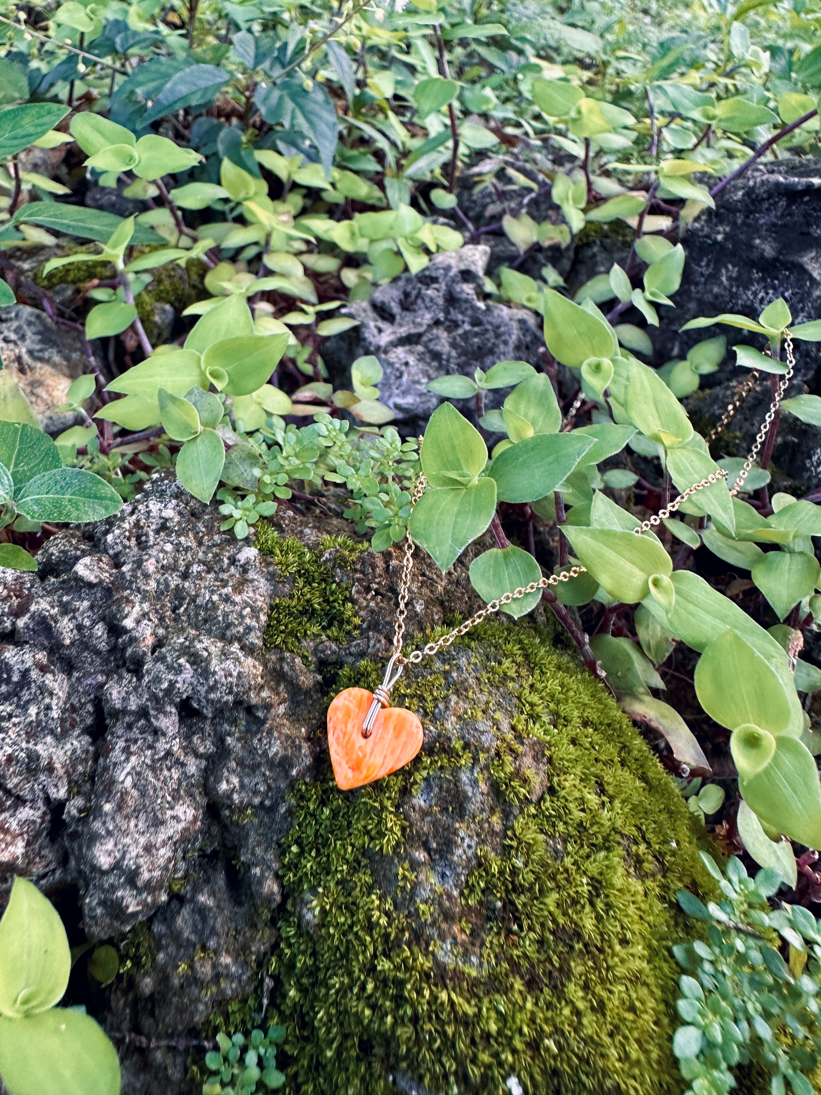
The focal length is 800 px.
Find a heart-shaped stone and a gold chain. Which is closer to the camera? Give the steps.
Heart-shaped stone: at (373, 748), depth ≈ 18.1 cm
Gold chain: at (576, 570), depth ≈ 20.4 cm
Depths: 18.1 < 20.4
Closer to the camera: heart-shaped stone
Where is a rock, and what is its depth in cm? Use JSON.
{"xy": [433, 334], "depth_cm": 29.4}
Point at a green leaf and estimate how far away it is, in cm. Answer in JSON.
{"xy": [80, 222], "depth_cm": 26.1}
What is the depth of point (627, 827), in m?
0.190
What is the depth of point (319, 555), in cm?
21.5
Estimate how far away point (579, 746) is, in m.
0.200
